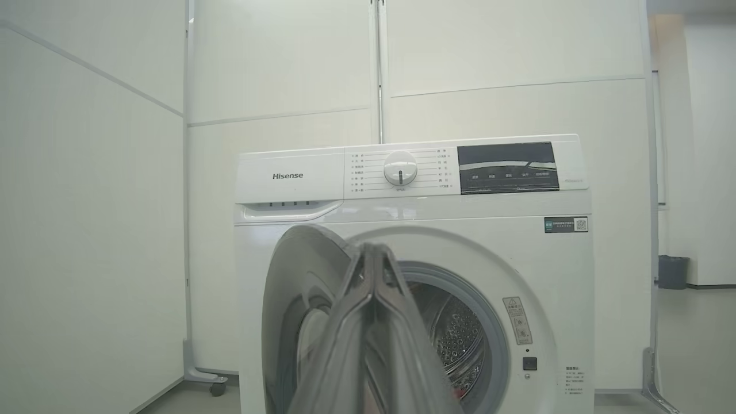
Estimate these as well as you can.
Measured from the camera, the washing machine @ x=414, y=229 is 44 cm away.
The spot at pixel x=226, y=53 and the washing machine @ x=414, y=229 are 125 cm apart.
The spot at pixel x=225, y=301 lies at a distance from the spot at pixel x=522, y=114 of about 136 cm.
